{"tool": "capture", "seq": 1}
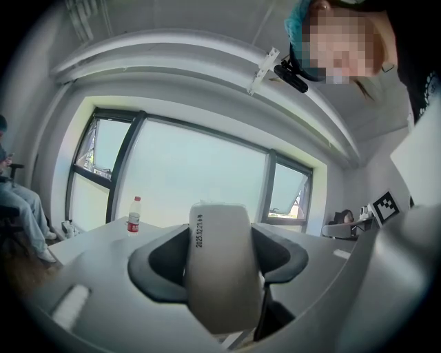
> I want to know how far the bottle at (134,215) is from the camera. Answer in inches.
About 16.5 inches.
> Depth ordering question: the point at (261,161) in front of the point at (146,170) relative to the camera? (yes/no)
No.
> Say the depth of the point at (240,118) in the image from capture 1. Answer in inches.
About 34.6 inches.
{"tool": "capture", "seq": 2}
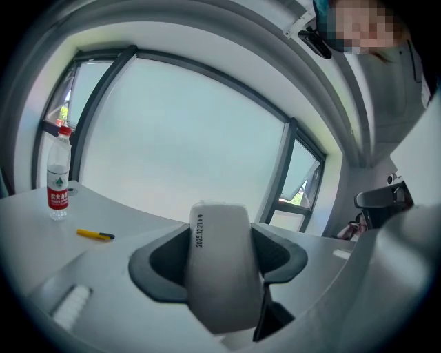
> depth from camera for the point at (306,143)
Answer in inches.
About 38.4 inches.
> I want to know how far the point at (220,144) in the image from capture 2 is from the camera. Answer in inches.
About 30.3 inches.
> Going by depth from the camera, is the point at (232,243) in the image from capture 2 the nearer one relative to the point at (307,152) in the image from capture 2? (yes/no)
Yes.
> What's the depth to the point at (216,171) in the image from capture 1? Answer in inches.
About 45.1 inches.
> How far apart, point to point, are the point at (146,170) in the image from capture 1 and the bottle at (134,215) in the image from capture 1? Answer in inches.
About 27.6 inches.
